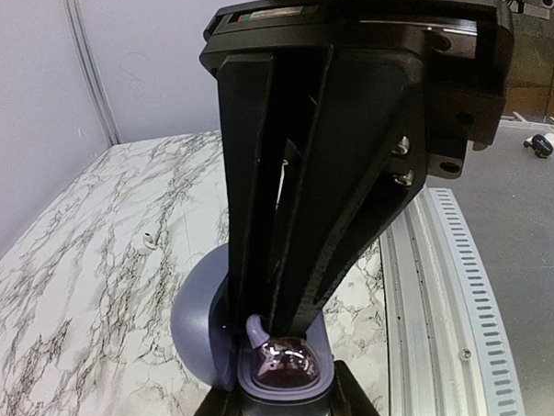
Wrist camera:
What's the distance to the spot at (102, 140) from the camera position in millimetres? Return JSON. -> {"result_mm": 821}
Depth ordering question: the spot at (85, 216) in front of the spot at (143, 84) relative to the camera? Return JSON. -> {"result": true}
Camera distance of the spot at (423, 192) in millimetres? Return JSON. -> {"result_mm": 435}
What's the camera's distance to the spot at (45, 407) in millimetres? Return JSON. -> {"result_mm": 227}
From the viewpoint of this shot, is the spot at (62, 215) under 800 millimeters away? Return JSON. -> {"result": true}
Is it more than 100 millimeters from the camera to the spot at (309, 373)? Return JSON. -> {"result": false}
Not the pixel distance, the real one: how far is the spot at (45, 407) from the spot at (62, 215) in millimetres? Return JSON. -> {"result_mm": 429}
Please give distance of the spot at (309, 373) from the spot at (102, 140). Answer in millimetres. Return JSON. -> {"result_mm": 953}
